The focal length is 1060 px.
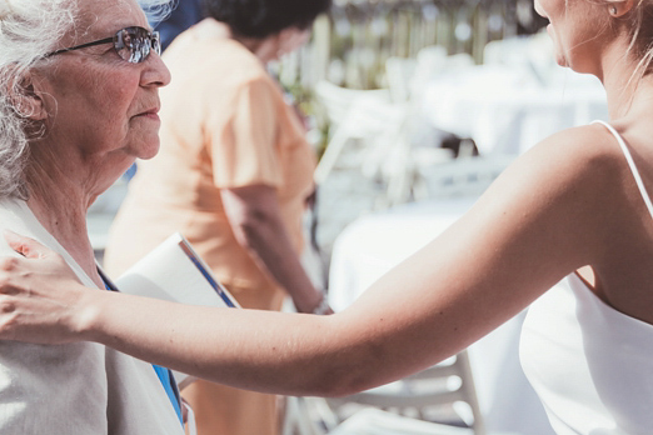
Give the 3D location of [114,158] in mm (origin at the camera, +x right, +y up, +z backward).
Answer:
(-342, 96, -1705)

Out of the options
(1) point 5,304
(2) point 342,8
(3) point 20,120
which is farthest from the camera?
(2) point 342,8

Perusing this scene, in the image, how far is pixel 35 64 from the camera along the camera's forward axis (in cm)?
156

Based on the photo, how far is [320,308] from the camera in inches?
118

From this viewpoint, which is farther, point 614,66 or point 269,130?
point 269,130

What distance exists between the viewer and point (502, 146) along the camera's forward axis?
6.49 meters

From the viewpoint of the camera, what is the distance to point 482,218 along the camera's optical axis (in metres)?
1.34

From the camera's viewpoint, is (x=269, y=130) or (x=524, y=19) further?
(x=524, y=19)

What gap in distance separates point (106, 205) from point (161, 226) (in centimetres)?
299

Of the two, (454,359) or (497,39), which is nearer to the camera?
(454,359)

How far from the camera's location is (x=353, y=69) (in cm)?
1189

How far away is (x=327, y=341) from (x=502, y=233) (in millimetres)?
269

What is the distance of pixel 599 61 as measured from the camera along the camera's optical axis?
151cm

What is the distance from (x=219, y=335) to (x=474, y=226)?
0.37 m

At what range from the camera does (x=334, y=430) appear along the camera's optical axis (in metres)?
3.31

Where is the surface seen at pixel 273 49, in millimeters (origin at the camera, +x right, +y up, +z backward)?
(-157, 496, -3098)

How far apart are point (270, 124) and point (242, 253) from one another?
14.7 inches

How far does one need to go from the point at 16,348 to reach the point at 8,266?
103 millimetres

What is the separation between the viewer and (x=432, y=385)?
505cm

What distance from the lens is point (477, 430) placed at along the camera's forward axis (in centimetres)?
284

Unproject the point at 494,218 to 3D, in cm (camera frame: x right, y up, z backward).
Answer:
(21, 0, -133)

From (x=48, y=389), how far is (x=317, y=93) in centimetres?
852

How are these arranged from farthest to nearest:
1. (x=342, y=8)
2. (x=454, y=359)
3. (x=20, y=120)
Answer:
(x=342, y=8) > (x=454, y=359) > (x=20, y=120)
